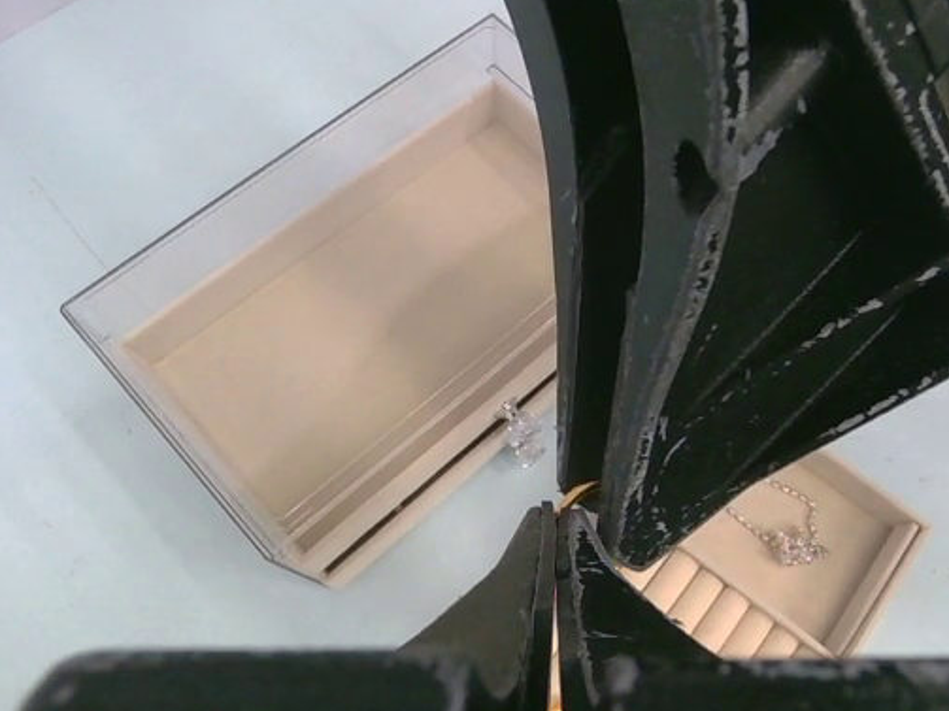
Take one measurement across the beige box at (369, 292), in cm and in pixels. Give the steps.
Real size ≈ 16.3 cm
Opposite edges: (277, 158), (484, 460)
Size in pixels = √((484 − 277)² + (460 − 158)²) = 366 px
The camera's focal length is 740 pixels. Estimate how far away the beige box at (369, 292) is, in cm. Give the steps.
Distance from the camera = focal length × real size / size in pixels = 740 × 16.3 / 366 = 33.0 cm
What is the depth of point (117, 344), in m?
0.313
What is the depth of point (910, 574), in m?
0.386
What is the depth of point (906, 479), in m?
0.401
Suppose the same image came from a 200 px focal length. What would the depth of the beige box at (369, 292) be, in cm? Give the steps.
Distance from the camera = focal length × real size / size in pixels = 200 × 16.3 / 366 = 8.9 cm
